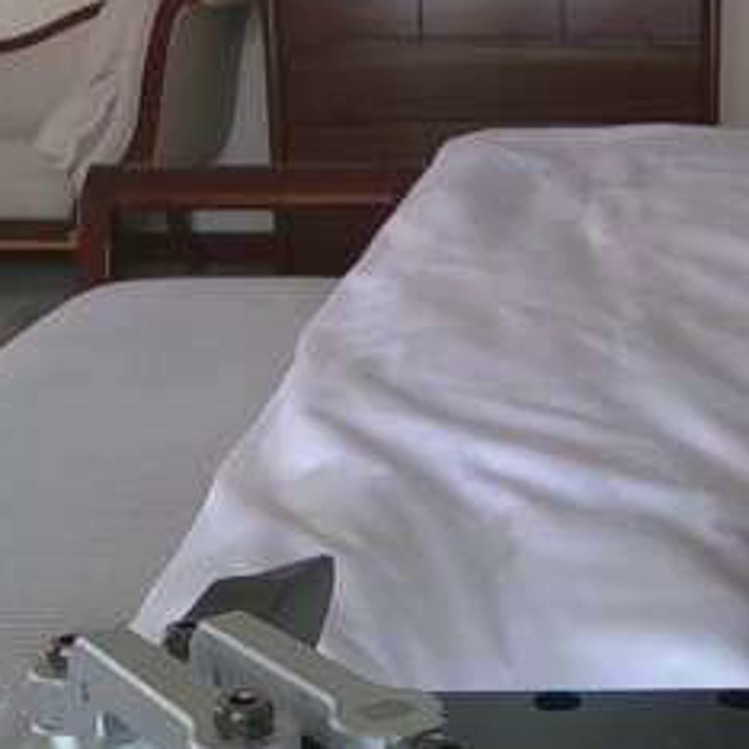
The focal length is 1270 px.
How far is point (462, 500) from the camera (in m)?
0.567
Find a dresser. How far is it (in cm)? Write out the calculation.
Pixel: (398, 52)
Endpoints: (268, 62), (719, 55)
Span in the image = √((719 − 268)² + (62 − 55)²) = 451 px
True span ≈ 114.2 cm
Depth = focal length × true span ÷ span in the image = 1270 × 114.2 ÷ 451 = 321.6 cm
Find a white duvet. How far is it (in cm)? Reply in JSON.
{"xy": [526, 427], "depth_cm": 65.5}
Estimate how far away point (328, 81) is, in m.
3.211
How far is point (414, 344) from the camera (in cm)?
81.2
